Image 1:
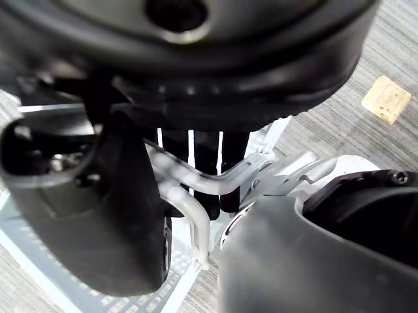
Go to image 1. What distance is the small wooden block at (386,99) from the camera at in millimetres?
583 mm

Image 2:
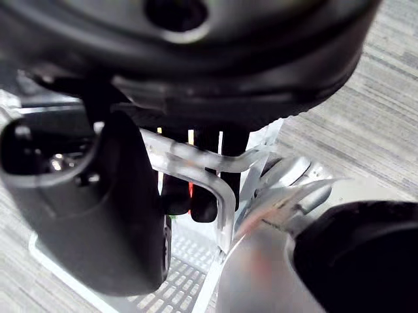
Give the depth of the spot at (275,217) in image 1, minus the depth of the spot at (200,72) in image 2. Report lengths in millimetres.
68 mm

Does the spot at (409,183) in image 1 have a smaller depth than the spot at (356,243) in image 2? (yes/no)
no

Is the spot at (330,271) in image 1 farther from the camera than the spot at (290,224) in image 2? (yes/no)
no

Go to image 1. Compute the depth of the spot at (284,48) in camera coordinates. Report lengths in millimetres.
46 mm

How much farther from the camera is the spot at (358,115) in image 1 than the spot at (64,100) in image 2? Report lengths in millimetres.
553 mm

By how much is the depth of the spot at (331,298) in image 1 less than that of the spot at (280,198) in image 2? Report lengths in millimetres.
102 mm

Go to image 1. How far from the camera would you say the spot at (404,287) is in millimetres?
53 mm

